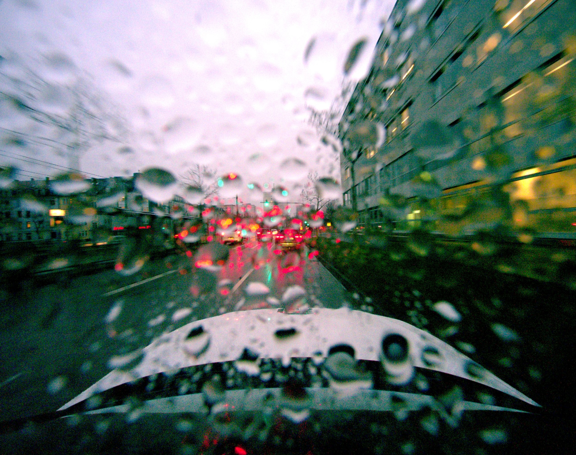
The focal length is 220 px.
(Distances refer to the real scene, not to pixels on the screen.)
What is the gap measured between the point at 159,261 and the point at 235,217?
2301 centimetres

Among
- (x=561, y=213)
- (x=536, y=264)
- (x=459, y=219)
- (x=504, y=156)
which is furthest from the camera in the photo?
(x=459, y=219)

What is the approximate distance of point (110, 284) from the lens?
6.44 meters

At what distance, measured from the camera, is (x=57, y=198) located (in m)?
63.1

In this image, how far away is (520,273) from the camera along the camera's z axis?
4.16 m

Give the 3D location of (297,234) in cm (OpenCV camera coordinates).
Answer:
(32, 51, 1327)

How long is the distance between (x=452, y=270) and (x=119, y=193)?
3082 inches

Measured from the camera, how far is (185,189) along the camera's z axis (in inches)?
865

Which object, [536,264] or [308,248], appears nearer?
[536,264]

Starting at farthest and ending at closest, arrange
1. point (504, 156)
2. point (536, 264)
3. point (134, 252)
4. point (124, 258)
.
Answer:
point (134, 252)
point (124, 258)
point (504, 156)
point (536, 264)

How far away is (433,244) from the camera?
1054 centimetres

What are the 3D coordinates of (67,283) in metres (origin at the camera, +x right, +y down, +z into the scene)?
(-6.74, 1.70, 6.47)

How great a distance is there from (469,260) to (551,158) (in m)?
5.94

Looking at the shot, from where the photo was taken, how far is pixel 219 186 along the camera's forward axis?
2140cm

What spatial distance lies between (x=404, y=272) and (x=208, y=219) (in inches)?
866

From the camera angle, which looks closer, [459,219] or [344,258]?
[344,258]

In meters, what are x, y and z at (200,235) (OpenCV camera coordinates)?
(-8.56, 0.82, 20.18)

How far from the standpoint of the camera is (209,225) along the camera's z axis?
78.0 ft

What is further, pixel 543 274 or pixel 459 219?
pixel 459 219

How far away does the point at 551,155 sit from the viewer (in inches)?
304

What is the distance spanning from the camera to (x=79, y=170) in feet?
30.4

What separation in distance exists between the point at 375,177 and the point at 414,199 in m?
7.48

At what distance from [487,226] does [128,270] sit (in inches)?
648
